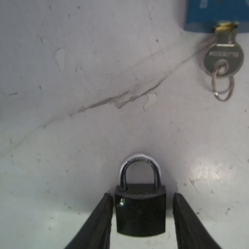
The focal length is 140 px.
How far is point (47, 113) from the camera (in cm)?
8.6
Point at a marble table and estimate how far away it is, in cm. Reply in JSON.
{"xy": [35, 129], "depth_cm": 8.9}
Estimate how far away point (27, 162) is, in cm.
9.4
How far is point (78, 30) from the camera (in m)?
0.08
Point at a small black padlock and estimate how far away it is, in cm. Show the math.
Location: (140, 212)
Endpoints: (114, 195), (166, 195)
Span in the image = 166 − 114 = 52 px
True span ≈ 3.2 cm
Depth = focal length × true span ÷ span in the image = 140 × 3.2 ÷ 52 = 8.6 cm
